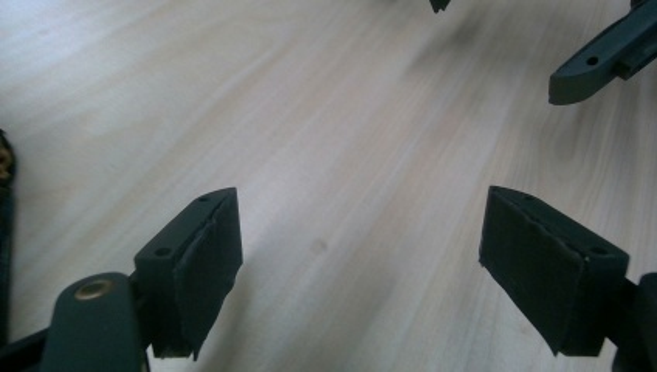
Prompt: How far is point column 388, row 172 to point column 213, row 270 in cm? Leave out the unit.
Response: 9.6

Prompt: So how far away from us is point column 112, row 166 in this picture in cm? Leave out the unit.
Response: 13.1

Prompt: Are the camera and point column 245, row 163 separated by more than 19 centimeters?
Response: No

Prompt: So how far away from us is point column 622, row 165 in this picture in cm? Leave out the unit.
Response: 18.4

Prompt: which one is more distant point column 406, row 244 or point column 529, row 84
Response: point column 529, row 84

